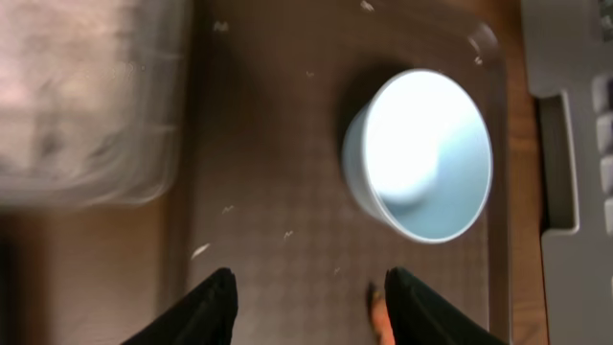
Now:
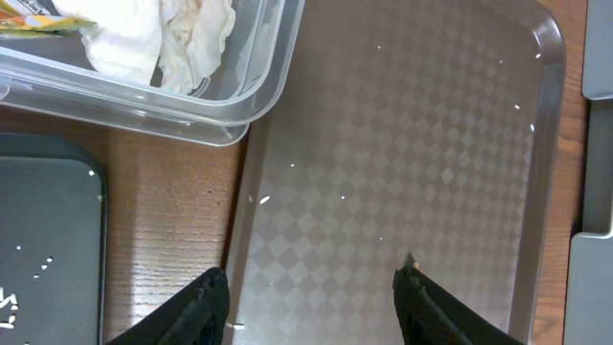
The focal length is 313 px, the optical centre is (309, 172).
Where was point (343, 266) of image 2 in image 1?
[298, 307]
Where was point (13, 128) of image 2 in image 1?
out of view
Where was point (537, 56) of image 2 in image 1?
[476, 59]
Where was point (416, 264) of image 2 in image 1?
[378, 292]
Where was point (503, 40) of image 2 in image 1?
[440, 51]
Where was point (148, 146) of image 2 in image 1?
[59, 212]
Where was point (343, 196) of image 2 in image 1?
[288, 232]
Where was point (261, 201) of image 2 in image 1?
[195, 253]
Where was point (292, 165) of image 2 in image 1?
[227, 208]
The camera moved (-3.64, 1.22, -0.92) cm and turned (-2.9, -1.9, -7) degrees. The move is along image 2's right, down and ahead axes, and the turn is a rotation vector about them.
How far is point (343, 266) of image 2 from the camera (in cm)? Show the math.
Match in image 1: (298, 307)
Lens distortion: small
With the camera's turn undone = (298, 307) rotated by (2.9, 1.9, 7) degrees = (293, 287)
Parallax in x = 293 − 343 = -50 px
Pixels from centre = 293 − 309 = -16 px
Depth = (focal length × move right − pixels from centre × move ahead) / parallax = (313 × (-3.64) − (-16) × (-0.92)) / (-50) = (-1139.32 − 14.72) / (-50) = -1154.04 / (-50) = 23.1 cm
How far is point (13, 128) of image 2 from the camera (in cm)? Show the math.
Match in image 1: out of view, so can't triangulate
Depth by eye ≈ 15.5 cm
